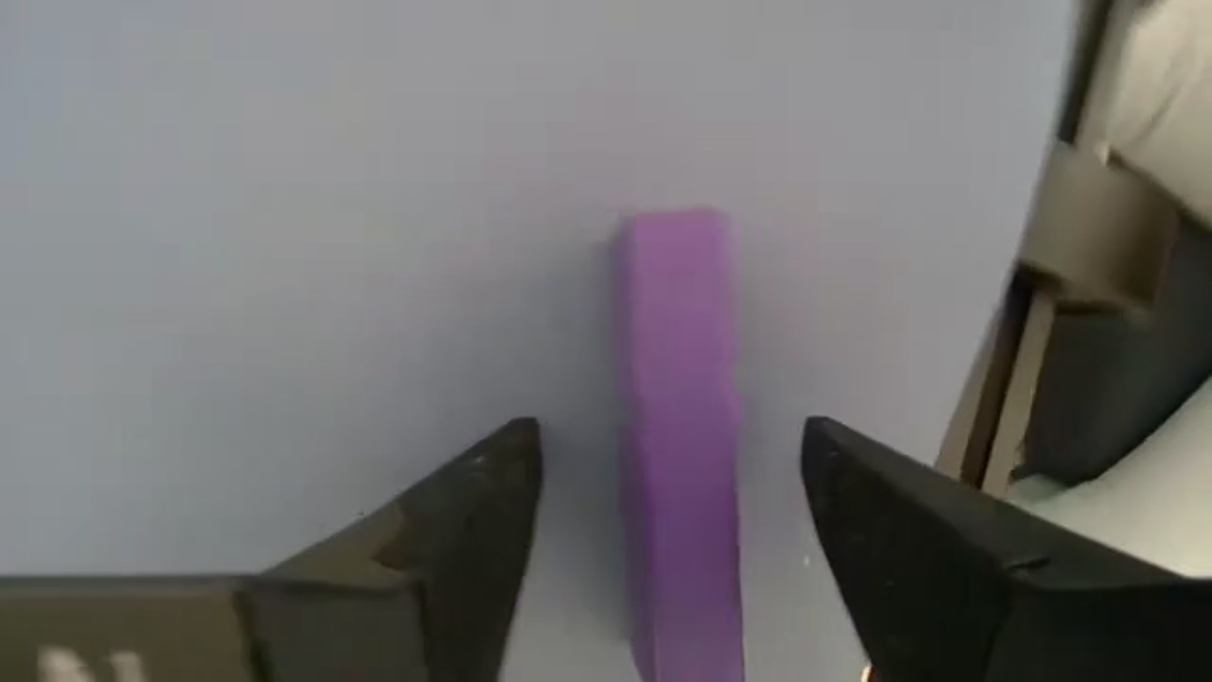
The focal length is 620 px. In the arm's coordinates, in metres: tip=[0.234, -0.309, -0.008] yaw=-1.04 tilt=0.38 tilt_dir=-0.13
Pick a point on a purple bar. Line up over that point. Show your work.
Purple bar: pixel (677, 436)
Going straight down, the gripper lands at: (667, 454)
Error right in the image ≈ -0.006 m
Error up in the image ≈ 0.008 m
Image right, in the arm's axes = (cos(yaw), sin(yaw)) = (cos(-1.04), sin(-1.04)) = (0.506, -0.862)
Image up, in the arm's axes = (-sin(yaw), cos(yaw)) = (0.862, 0.506)
Move = error right × image right + error up × image up = -0.006 × (0.506, -0.862) + 0.008 × (0.862, 0.506) = (0.004, 0.009) m
Target = tip + move = (0.234, -0.309) + (0.004, 0.009) = (0.238, -0.300) m
Distance to move = √(0.004² + 0.009²) = 0.010 m
Lined up to begin with (within 0.02 m)? 0.010 < 0.02, so yes
